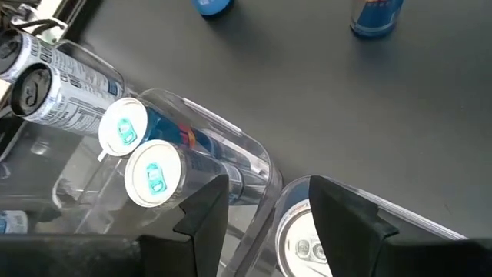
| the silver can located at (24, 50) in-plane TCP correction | left: 23.9 centimeters; up: 5.3 centimeters |
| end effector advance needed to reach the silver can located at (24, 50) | 17.4 centimeters |
